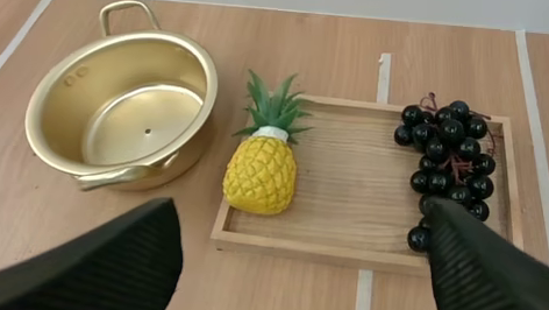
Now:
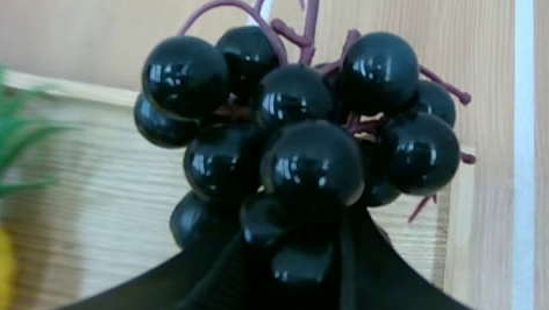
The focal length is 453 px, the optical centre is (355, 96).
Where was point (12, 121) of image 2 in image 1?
[292, 101]
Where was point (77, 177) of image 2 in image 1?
[305, 140]
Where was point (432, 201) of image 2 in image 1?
[490, 147]
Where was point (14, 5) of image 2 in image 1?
[256, 68]
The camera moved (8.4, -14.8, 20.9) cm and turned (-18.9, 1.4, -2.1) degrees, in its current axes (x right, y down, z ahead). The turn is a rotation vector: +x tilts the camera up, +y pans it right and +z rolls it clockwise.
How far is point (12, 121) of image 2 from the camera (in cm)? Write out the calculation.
Same point in image 1: (292, 101)
Lens distortion: small
Without the rotation = (292, 101) rotated by (18.9, -1.4, 2.1) degrees = (280, -57)
Shift in x = 280 − 12 = 268 px
Pixels from centre = 280 − 355 = -75 px
Depth = (focal length × move right − pixels from centre × move ahead) ÷ shift = (453 × 8.4 − (-75) × 20.9) ÷ 268 = (3805.2 − (-1567.5)) ÷ 268 = 5372.7 ÷ 268 = 20.0 cm
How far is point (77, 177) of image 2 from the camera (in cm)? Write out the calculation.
Same point in image 1: (305, 140)
Lens distortion: small
Without the rotation = (305, 140) rotated by (18.9, -1.4, 2.1) degrees = (294, -14)
Shift in x = 294 − 77 = 217 px
Pixels from centre = 294 − 355 = -61 px
Depth = (focal length × move right − pixels from centre × move ahead) ÷ shift = (453 × 8.4 − (-61) × 20.9) ÷ 217 = (3805.2 − (-1274.9)) ÷ 217 = 5080.1 ÷ 217 = 23.4 cm
